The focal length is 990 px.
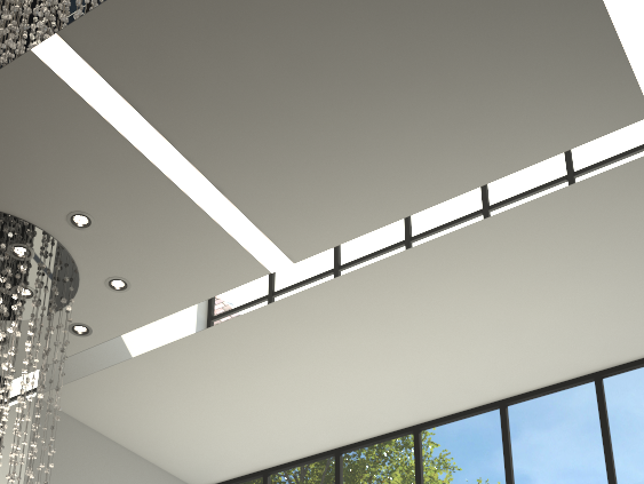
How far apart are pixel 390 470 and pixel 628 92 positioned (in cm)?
429

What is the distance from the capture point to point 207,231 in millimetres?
7088

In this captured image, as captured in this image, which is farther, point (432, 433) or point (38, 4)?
point (432, 433)

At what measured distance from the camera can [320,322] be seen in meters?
7.92

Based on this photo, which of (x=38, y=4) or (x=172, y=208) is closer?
(x=38, y=4)

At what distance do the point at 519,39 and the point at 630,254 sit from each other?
2139 mm

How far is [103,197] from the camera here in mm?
6823

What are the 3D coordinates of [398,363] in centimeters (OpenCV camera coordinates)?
(65, 100, 838)

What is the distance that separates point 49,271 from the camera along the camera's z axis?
720 cm

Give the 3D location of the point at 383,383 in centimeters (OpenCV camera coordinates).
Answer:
(54, 121, 863)

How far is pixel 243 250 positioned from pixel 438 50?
207 centimetres

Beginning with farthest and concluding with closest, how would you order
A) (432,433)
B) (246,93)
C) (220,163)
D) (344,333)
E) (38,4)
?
(432,433) > (344,333) > (220,163) > (246,93) > (38,4)

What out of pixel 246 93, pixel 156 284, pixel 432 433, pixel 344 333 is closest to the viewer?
pixel 246 93

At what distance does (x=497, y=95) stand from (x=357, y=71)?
2.75 feet

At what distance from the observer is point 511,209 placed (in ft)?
22.7

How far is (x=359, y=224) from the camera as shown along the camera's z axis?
277 inches

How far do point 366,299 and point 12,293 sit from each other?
8.64 ft

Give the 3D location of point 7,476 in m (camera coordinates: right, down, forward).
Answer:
(-1.99, 1.44, 6.05)

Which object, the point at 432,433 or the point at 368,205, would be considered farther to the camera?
the point at 432,433

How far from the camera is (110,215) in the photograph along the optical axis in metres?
6.96

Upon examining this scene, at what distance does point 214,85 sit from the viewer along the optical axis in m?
6.12

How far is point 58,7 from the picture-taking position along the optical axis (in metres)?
5.72

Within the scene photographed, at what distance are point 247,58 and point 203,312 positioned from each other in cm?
245
